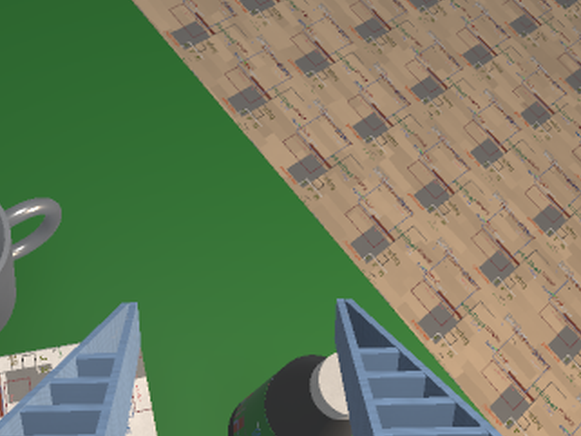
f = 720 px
depth at the bottle at pixel (292, 417) ... 14.5 inches
lens-to-pixel (107, 17) distance ... 22.8 inches
farther from viewpoint pixel (136, 13) vs pixel (304, 33) ... pixel (304, 33)
Euclidean the bottle at pixel (292, 417)–pixel (107, 17) ... 14.6 inches
pixel (402, 324) depth value ... 21.3 inches
pixel (571, 151) to pixel (402, 324) straight line ... 48.4 inches
distance camera to pixel (571, 151) ... 63.9 inches
pixel (563, 8) depth from viewpoint ... 72.1 inches
